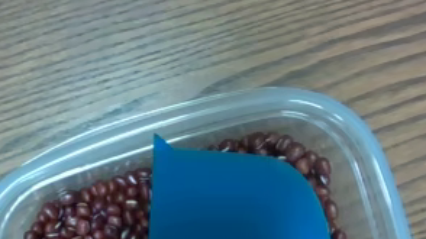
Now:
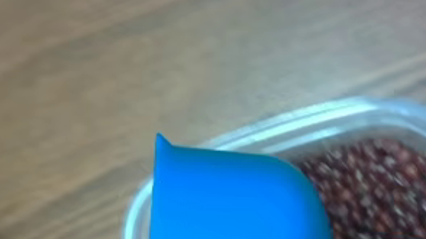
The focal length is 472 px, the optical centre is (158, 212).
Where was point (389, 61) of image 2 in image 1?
[261, 50]
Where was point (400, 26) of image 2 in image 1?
[271, 14]
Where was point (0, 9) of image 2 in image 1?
out of view
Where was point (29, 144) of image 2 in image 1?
out of view
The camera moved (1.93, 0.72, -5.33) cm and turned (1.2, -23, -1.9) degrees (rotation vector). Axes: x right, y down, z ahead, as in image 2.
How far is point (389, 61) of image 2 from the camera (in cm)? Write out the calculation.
Match in image 1: (261, 50)
Lens distortion: small
Corrected for the turn = (261, 50) rotated by (-1.2, 23, 1.9) degrees = (497, 38)
Parallax in x = 497 - 389 = 108 px
Pixels from centre = 497 - 158 = 339 px
Depth = (focal length * move right - pixels from centre * move ahead) / parallax = (472 * 1.93 - 339 * (-5.33)) / 108 = (910.96 - (-1806.87)) / 108 = 2717.83 / 108 = 25.2 cm
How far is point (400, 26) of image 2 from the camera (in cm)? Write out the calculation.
Match in image 1: (271, 14)
Lens distortion: small
Corrected for the turn = (271, 14) rotated by (-1.2, 23, 1.9) degrees = (513, -7)
Parallax in x = 513 - 400 = 113 px
Pixels from centre = 513 - 158 = 355 px
Depth = (focal length * move right - pixels from centre * move ahead) / parallax = (472 * 1.93 - 355 * (-5.33)) / 113 = (910.96 - (-1892.15)) / 113 = 2803.11 / 113 = 24.8 cm
